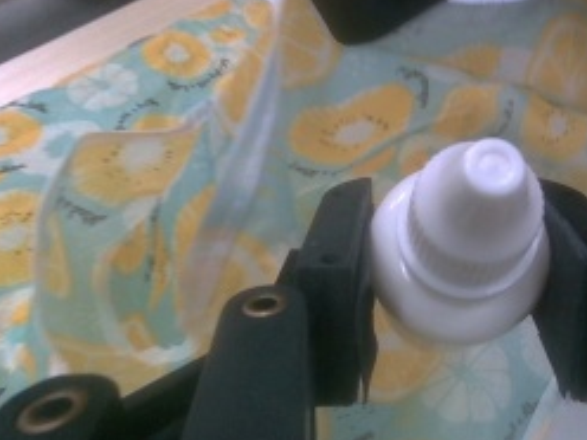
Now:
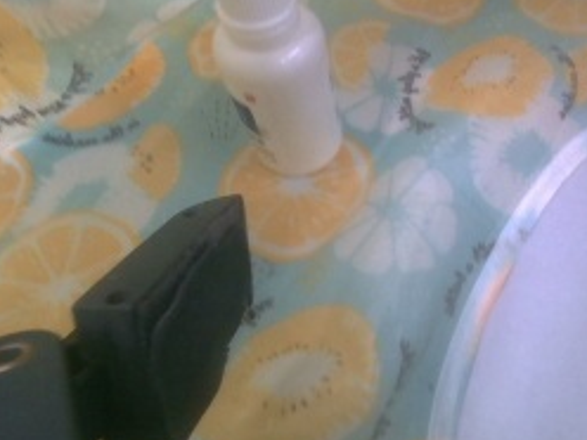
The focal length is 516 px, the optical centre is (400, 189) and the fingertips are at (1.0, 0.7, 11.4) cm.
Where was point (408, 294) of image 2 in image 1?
[479, 439]
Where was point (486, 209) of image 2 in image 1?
[531, 377]
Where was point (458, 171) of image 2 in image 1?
[511, 347]
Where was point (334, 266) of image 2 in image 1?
[422, 412]
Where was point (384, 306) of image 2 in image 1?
out of view
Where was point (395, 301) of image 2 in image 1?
out of view
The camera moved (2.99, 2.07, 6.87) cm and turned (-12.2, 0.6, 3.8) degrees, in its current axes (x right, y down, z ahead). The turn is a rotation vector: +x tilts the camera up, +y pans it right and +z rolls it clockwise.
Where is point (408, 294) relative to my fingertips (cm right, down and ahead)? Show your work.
Match in image 1: (479, 439)
Lens distortion: small
Corrected for the turn = (479, 439) rotated by (12.2, -0.6, -3.8) degrees = (480, 309)
Disparity in x = 480 - 408 = 72 px
Pixels from centre = 480 - 400 = 80 px
Depth = (focal length × move right - pixels from centre × move ahead) / disparity = (516 × 2.99 - 80 × 6.87) / 72 = (1542.84 - 549.6) / 72 = 993.24 / 72 = 13.8 cm
Right of the camera = (x - centre x) × depth / focal length = (408 - 400) × 13.8 / 516 = 0.2 cm
Down from the camera = (y - centre y) × depth / focal length = (294 - 189) × 13.8 / 516 = 2.8 cm
Offset = (right, down, depth) - fingertips = (0.2, 2.8, 13.8) - (1.0, 0.7, 11.4) = (-0.8, 2.1, 2.4) cm
Between the fingers? no
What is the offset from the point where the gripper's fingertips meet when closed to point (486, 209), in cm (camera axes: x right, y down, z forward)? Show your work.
Match in image 1: (531, 377)
Lens distortion: small
Corrected for the turn = (531, 377) rotated by (12.2, -0.6, -3.8) degrees = (527, 251)
Disparity in y = 251 - 209 = 42 px
Pixels from centre = 251 - 189 = 62 px
Depth = (focal length × move down - pixels from centre × move ahead) / disparity = (516 × 2.07 - 62 × 6.87) / 42 = (1068.12 - 425.94) / 42 = 642.18 / 42 = 15.3 cm
Right of the camera = (x - centre x) × depth / focal length = (486 - 400) × 15.3 / 516 = 2.5 cm
Down from the camera = (y - centre y) × depth / focal length = (209 - 189) × 15.3 / 516 = 0.6 cm
Offset = (right, down, depth) - fingertips = (2.5, 0.6, 15.3) - (1.0, 0.7, 11.4) = (1.5, -0.1, 3.9) cm
Between the fingers? no
